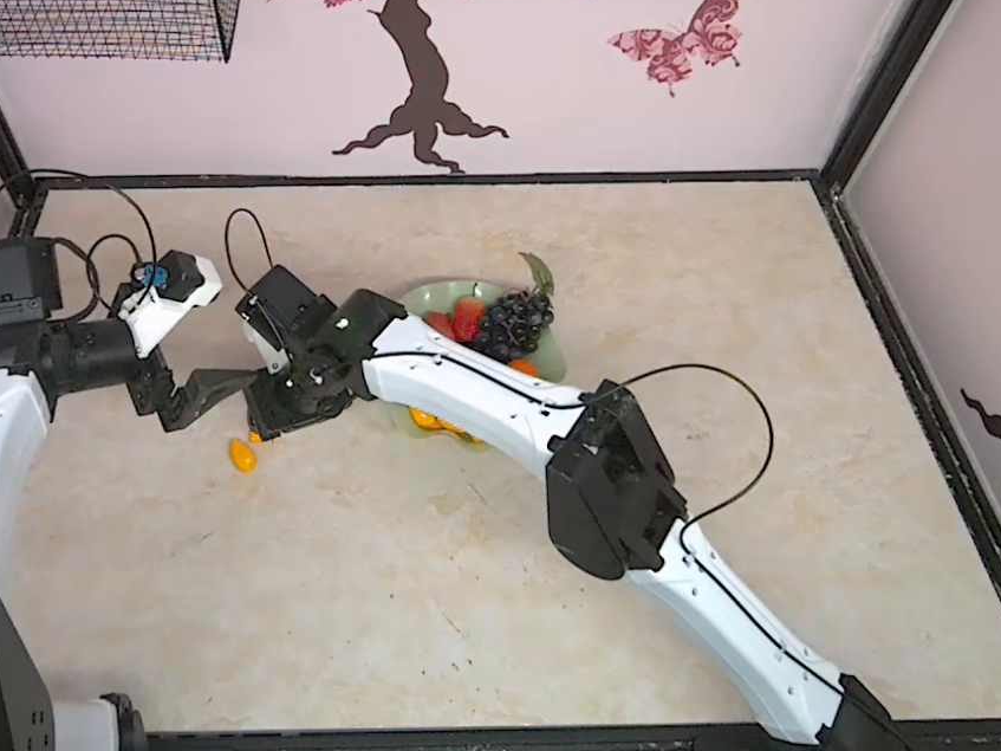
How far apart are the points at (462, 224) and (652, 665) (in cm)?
59.2
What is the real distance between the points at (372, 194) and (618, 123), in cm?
36.8
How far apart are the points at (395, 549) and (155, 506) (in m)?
0.265
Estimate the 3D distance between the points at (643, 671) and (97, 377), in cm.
58.1
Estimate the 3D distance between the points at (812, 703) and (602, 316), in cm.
51.3
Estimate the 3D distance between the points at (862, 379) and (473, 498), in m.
0.500
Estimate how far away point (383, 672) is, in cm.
82.4
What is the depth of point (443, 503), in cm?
92.9
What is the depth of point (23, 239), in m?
0.654
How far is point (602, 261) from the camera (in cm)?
115.2
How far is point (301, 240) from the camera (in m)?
1.172
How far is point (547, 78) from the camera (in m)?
1.166
